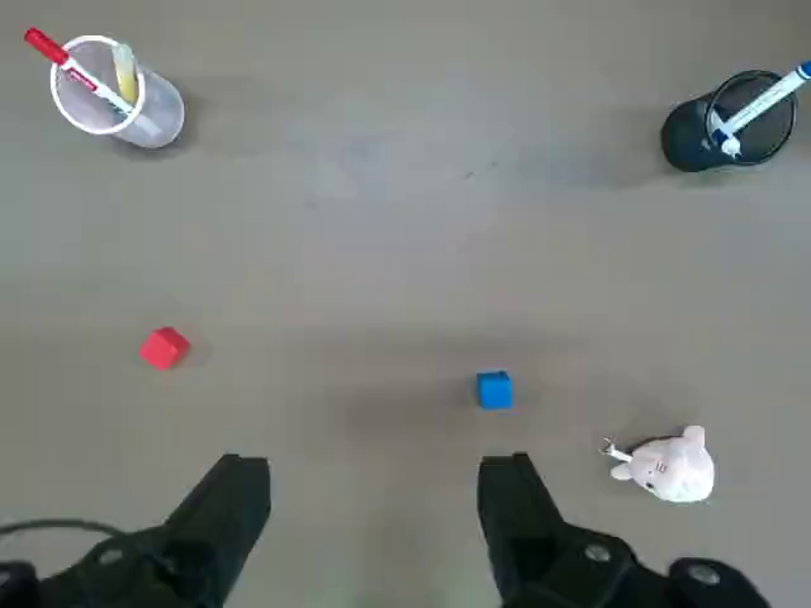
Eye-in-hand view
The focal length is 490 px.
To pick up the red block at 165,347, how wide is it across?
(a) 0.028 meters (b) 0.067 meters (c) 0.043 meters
(c) 0.043 meters
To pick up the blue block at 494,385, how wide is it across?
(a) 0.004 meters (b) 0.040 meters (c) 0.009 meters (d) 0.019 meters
(b) 0.040 meters
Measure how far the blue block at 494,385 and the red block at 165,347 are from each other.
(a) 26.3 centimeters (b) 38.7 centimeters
(b) 38.7 centimeters
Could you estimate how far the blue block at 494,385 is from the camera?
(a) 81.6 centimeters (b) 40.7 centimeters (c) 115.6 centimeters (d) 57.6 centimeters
(d) 57.6 centimeters
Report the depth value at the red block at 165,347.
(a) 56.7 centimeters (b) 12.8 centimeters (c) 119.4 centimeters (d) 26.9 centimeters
(a) 56.7 centimeters
